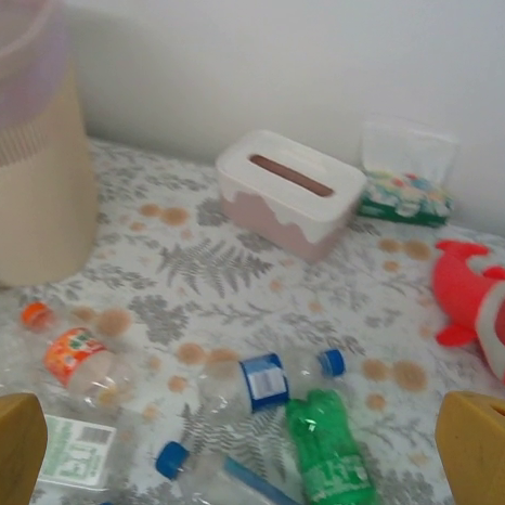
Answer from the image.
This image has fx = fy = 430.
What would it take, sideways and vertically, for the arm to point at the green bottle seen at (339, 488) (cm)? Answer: right 8.6cm, down 26.3cm
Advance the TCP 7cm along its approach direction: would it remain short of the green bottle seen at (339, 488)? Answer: yes
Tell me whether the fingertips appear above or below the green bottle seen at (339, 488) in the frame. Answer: above
